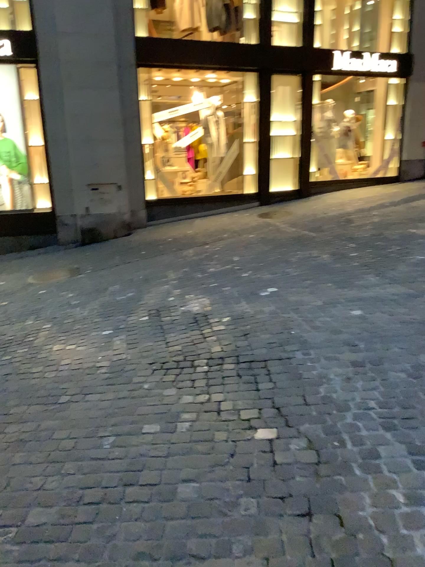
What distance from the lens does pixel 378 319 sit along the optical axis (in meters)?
3.66

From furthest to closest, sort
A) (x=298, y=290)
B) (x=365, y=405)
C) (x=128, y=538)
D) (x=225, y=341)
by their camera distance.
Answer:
(x=298, y=290) → (x=225, y=341) → (x=365, y=405) → (x=128, y=538)

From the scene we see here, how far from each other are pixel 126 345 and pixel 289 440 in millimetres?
1848

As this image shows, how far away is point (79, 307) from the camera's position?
4.86 m

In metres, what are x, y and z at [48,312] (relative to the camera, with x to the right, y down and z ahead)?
(-1.68, 0.36, 4.83)

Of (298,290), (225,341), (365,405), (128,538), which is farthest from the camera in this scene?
(298,290)

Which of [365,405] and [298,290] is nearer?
[365,405]

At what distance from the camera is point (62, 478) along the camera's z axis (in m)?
2.14

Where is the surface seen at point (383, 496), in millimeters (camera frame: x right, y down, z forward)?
(665, 849, 1822)

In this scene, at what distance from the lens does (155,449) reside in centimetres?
229

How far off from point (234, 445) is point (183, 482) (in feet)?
1.13

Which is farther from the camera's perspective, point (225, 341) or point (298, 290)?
point (298, 290)

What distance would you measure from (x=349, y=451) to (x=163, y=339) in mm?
1983

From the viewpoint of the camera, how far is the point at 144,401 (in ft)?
9.23

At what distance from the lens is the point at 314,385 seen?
277 centimetres

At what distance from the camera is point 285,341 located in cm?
346

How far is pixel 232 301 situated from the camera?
178 inches

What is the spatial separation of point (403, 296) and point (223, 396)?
213 cm

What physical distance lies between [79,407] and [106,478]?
0.80m

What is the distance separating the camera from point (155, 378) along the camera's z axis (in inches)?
122

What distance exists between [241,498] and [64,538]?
2.28 ft

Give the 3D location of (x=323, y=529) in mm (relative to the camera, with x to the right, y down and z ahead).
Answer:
(403, 911, 1696)
